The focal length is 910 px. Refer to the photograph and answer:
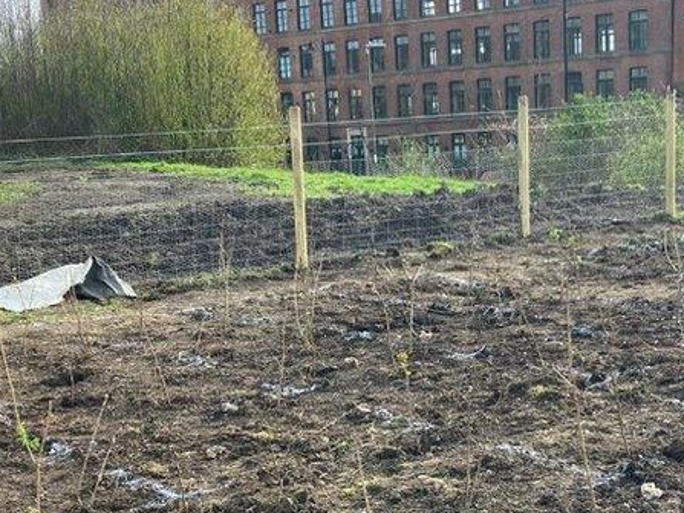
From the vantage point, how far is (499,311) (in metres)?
6.30

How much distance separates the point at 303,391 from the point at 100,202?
28.2 ft

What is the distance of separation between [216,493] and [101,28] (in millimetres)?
18988

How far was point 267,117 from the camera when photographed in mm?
22569

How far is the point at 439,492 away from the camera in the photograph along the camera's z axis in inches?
130

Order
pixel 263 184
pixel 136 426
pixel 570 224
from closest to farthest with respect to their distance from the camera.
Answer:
pixel 136 426 → pixel 570 224 → pixel 263 184

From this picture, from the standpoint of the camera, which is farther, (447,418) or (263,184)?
(263,184)

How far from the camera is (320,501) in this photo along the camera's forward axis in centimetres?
331

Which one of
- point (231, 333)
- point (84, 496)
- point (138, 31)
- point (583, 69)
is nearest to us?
point (84, 496)

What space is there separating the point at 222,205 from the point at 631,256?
5.20 meters

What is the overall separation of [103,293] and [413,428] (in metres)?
4.28

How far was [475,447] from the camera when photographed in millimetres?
3747

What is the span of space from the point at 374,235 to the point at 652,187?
6213 mm

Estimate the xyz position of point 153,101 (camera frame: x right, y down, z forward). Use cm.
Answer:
(-420, -348, 2067)

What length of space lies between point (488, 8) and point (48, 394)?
46.8 meters

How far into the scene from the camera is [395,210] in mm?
11222

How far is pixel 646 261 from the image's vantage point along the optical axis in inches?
320

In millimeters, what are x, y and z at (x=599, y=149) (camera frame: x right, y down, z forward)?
(4673, -1947, 16139)

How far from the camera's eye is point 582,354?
16.6 feet

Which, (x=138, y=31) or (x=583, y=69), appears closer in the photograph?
(x=138, y=31)

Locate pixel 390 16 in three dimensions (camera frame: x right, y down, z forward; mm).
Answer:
(2878, -13966, 52333)

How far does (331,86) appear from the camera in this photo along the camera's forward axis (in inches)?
2164
